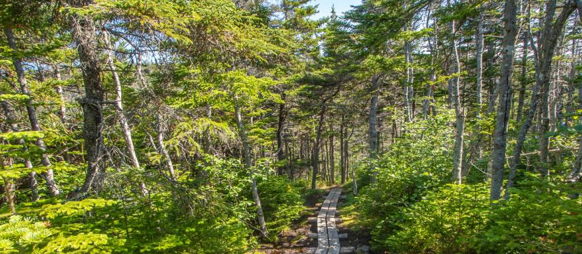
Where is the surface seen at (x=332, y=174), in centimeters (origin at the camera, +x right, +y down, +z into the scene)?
(442, 495, 2752)

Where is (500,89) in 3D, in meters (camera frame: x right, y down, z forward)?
(4.45, -0.80, 5.38)

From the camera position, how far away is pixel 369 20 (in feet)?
21.1

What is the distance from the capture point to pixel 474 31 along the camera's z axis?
7956 millimetres

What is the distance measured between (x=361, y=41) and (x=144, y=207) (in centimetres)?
618

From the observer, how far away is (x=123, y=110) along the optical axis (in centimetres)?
627

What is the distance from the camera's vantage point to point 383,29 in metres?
6.34

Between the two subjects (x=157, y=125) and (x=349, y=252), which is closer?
(x=157, y=125)

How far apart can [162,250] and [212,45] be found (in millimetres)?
4536

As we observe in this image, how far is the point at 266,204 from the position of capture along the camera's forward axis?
1106 cm

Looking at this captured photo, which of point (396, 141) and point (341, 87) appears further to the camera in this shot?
point (341, 87)

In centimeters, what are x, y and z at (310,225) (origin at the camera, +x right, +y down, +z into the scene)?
(100, 479, 1275)

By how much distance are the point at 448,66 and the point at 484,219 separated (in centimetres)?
675

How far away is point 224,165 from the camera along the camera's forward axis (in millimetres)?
9732

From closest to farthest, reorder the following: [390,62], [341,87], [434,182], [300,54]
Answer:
[434,182], [390,62], [300,54], [341,87]

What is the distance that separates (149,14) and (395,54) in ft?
42.5

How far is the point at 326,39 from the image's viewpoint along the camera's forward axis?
628 inches

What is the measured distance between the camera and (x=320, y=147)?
33561 millimetres

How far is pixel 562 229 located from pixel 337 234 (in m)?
8.05

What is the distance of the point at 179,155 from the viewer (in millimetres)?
7286

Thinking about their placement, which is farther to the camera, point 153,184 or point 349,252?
point 349,252

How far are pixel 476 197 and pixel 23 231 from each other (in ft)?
24.7

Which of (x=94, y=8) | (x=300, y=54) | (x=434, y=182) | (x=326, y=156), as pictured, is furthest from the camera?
(x=326, y=156)
